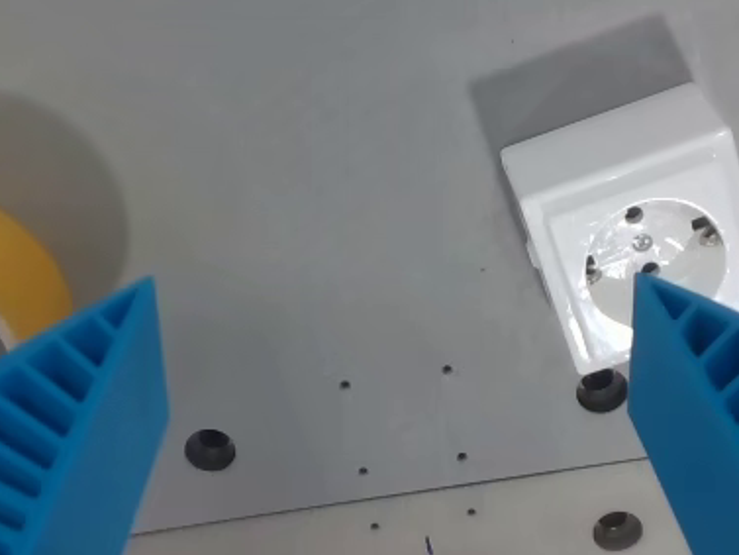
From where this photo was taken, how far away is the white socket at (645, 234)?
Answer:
35.2 cm
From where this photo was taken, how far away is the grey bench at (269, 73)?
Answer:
36.6 cm
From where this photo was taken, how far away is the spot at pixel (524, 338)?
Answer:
40.4 cm
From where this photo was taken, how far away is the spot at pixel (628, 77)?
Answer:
36.6 cm
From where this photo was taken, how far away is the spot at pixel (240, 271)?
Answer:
39.3 cm
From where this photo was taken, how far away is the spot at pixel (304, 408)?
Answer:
41.6 cm
